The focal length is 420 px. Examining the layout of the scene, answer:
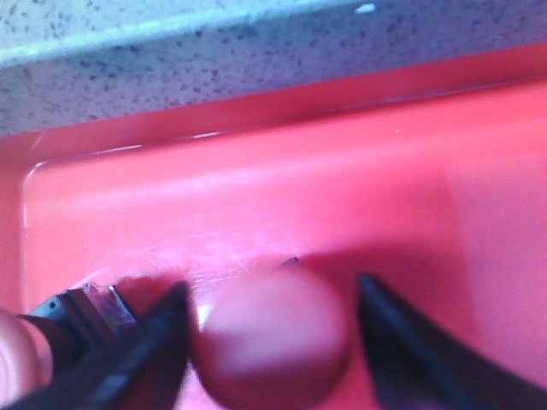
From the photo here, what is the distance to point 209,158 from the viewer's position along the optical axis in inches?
7.14

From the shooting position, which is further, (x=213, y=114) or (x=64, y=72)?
(x=213, y=114)

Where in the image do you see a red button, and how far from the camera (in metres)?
[272,336], 0.092 metres

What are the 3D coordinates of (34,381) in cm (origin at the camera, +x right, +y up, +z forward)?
(-6.0, -4.6, 10.5)

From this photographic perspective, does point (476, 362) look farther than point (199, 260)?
No

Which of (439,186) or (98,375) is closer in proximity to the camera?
(98,375)

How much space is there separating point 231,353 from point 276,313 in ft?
0.042

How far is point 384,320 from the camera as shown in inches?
3.49

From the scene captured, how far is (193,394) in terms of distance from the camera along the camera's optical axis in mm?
168

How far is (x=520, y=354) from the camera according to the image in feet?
0.519

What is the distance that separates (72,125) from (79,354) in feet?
0.273

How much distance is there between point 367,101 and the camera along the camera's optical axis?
17.4 cm

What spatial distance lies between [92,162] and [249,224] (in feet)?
0.250

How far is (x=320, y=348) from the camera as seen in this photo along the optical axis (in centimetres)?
9.2

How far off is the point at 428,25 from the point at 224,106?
7.7 cm

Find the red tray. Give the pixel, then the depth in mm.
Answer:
(342, 189), 174 mm

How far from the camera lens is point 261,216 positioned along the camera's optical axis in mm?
176

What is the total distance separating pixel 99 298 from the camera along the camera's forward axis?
16.7cm

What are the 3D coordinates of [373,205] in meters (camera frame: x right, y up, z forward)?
(0.040, -0.004, 0.172)
